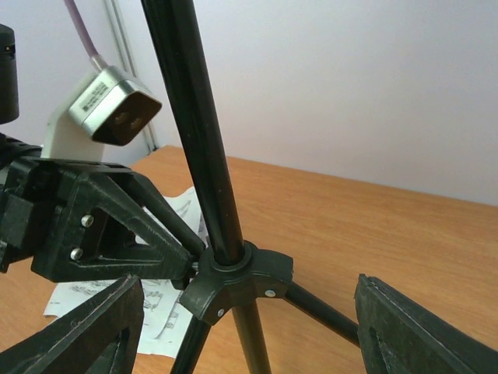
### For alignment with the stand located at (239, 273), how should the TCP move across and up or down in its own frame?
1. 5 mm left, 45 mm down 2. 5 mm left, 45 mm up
1

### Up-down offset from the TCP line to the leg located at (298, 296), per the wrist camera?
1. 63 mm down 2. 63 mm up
1

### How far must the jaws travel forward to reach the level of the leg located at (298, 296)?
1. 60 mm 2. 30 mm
1

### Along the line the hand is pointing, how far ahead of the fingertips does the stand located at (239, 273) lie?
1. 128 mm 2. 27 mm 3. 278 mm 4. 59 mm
4

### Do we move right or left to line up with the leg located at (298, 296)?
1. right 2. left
1

